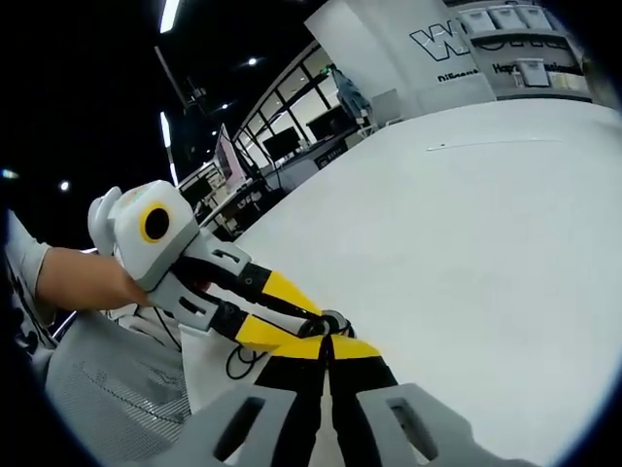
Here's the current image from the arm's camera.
Prompt: Say the depth of the point at [400, 100].
Response: 175.8 cm.

Prompt: the point at [429, 164] vs the point at [383, 306], which is further away
Response: The point at [429, 164].

Prompt: Depth estimate for the point at [422, 156], please.
Response: 35.7 cm.

Prompt: Verify: the point at [328, 111] has smaller depth from the camera than the point at [475, 152]. Answer yes or no.
Response: No.

Prompt: Camera distance of the point at [389, 80]?
Response: 166.6 cm.

Prompt: Distance, the point at [389, 80] to the point at [429, 164]?
Response: 218.9 cm.

